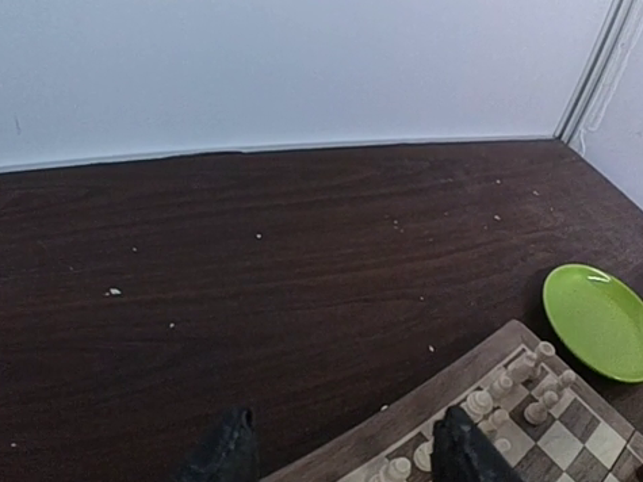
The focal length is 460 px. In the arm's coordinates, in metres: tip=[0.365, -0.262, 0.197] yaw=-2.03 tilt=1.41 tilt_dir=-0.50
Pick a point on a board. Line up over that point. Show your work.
Board: pixel (580, 456)
Going straight down, the gripper lands: below the image
Offset right in the image: about 0.204 m
Offset up in the image: about 0.061 m
Image right, in the arm's axes = (cos(yaw), sin(yaw)) = (cos(-2.03), sin(-2.03)) = (-0.443, -0.896)
Image up, in the arm's axes = (-sin(yaw), cos(yaw)) = (0.896, -0.443)
Move = offset right * image right + offset up * image up = 0.204 * (-0.443, -0.896) + 0.061 * (0.896, -0.443) = (-0.036, -0.210) m
Target = tip + move = (0.365, -0.262) + (-0.036, -0.210) = (0.329, -0.472) m
Distance to move = sqrt((-0.036)^2 + (-0.210)^2) = 0.213 m
Lined up to begin with (within 0.02 m)? 0.213 >= 0.02, so no
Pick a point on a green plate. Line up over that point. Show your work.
Green plate: pixel (597, 314)
Going straight down, the gripper lands: below the image
Offset right in the image: about 0.303 m
Offset up in the image: about 0.221 m
Image right, in the arm's axes = (cos(yaw), sin(yaw)) = (cos(-2.03), sin(-2.03)) = (-0.443, -0.896)
Image up, in the arm's axes = (-sin(yaw), cos(yaw)) = (0.896, -0.443)
Move = offset right * image right + offset up * image up = 0.303 * (-0.443, -0.896) + 0.221 * (0.896, -0.443) = (0.064, -0.369) m
Target = tip + move = (0.365, -0.262) + (0.064, -0.369) = (0.429, -0.631) m
Distance to move = sqrt(0.064^2 + (-0.369)^2) = 0.375 m
Lined up to begin with (within 0.02 m)? 0.375 >= 0.02, so no
